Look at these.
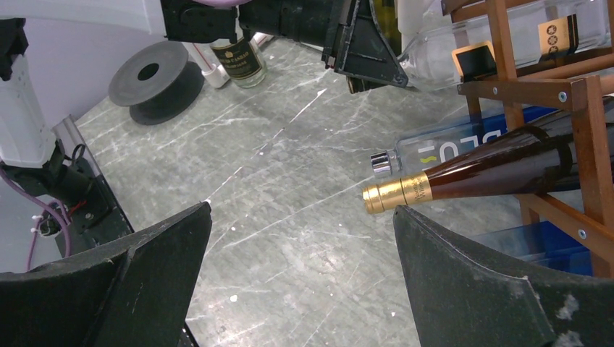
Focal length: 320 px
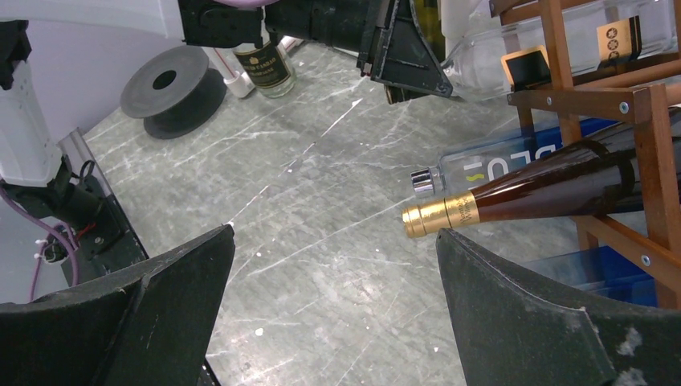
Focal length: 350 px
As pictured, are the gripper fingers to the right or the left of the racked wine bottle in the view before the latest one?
left
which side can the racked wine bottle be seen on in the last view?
right
